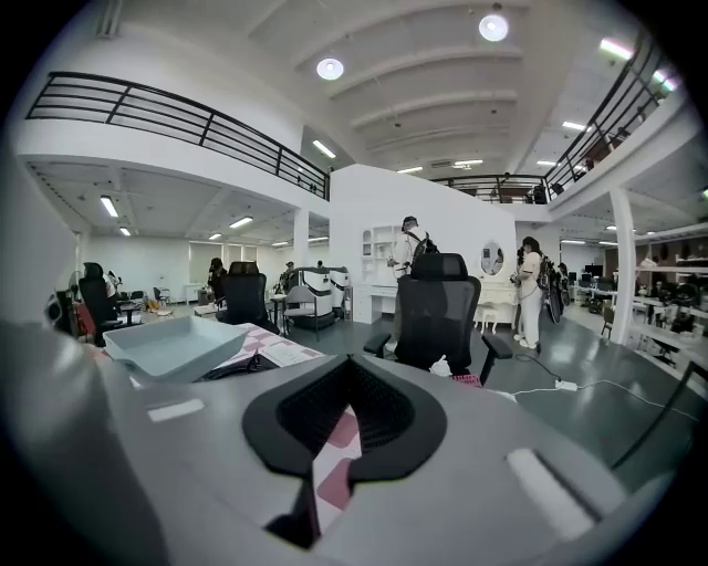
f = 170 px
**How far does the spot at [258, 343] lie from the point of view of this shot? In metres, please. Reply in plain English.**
It's about 0.62m away.

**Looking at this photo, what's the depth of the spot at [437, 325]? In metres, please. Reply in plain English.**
Depth: 0.97m.

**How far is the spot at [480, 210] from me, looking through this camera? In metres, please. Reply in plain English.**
The spot at [480, 210] sits about 2.57m away.

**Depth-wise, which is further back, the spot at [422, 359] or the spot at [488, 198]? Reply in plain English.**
The farther one is the spot at [488, 198].

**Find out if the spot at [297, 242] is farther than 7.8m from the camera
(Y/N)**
N

